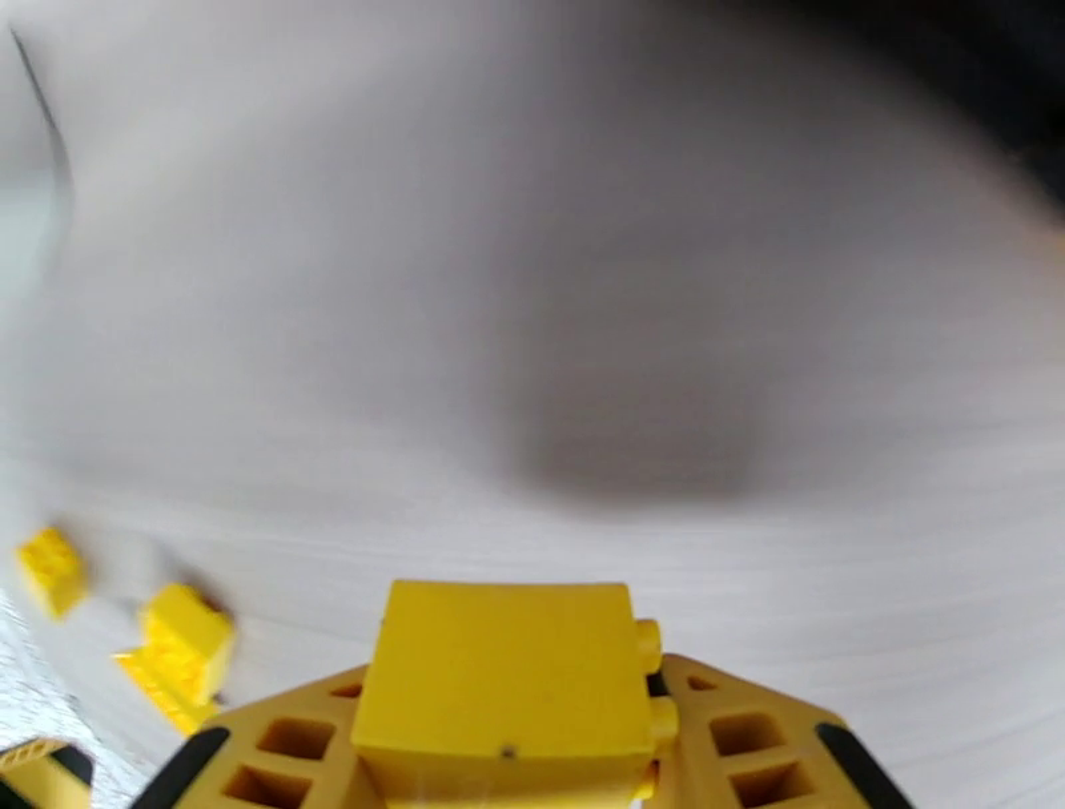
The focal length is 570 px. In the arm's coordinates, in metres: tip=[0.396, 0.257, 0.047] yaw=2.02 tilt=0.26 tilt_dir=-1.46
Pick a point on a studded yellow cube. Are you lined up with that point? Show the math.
Studded yellow cube: at (505, 692)
Going straight down, the gripper lands at: (578, 569)
Offset right in the image ≈ 0.000 m
Offset up in the image ≈ 0.022 m, after correcting for the viewing angle (in raw pixels, the point is below the landing spot)
Image right, in the arm's axes = (cos(yaw), sin(yaw)) = (cos(2.02), sin(2.02)) = (-0.434, 0.901)
Image up, in the arm's axes = (-sin(yaw), cos(yaw)) = (-0.901, -0.434)
Move = offset right × image right + offset up × image up = 0.000 × (-0.434, 0.901) + 0.022 × (-0.901, -0.434) = (-0.020, -0.010) m
New position = tip + move = (0.396, 0.257) + (-0.020, -0.010) = (0.376, 0.247) m
Length of the move = √((-0.020)² + (-0.010)²) = 0.022 m
Lined up (within 0.02 m)? 0.022 ≥ 0.02, so no
